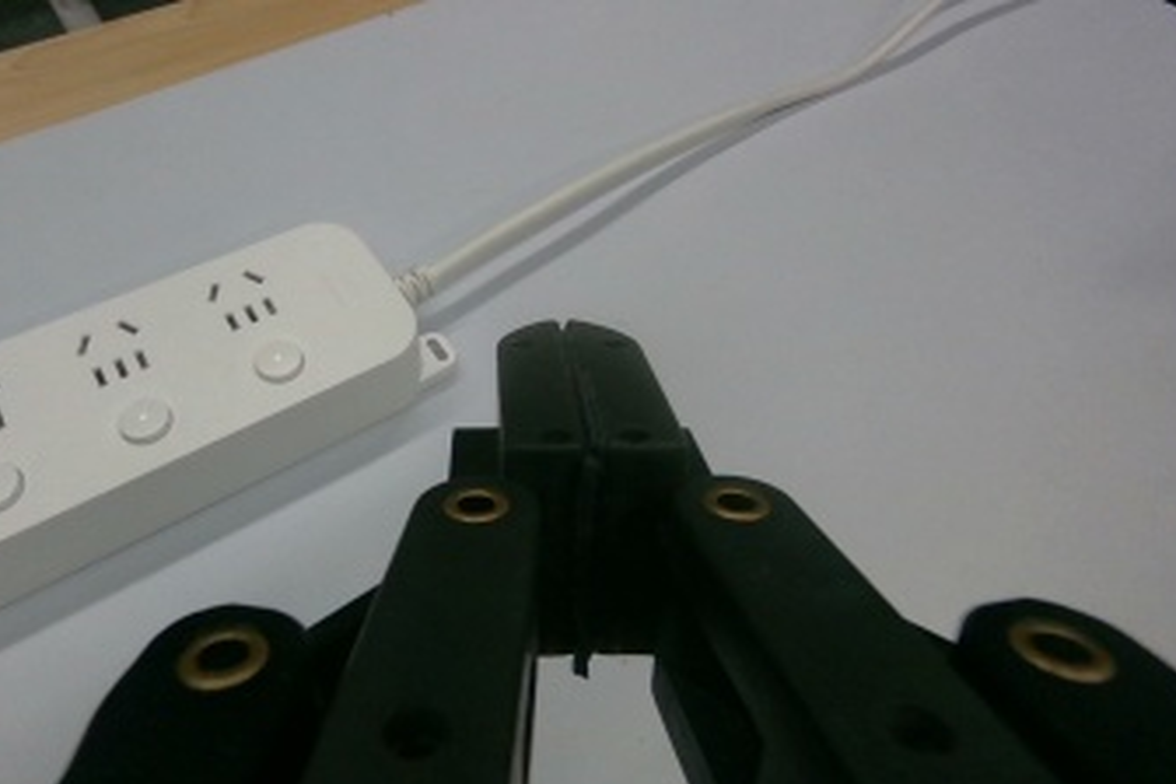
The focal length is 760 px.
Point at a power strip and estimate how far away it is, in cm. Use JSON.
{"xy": [5, 463], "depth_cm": 20.7}
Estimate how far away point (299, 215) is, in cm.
31.0
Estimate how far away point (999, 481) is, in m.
0.260
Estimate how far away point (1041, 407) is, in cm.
27.9
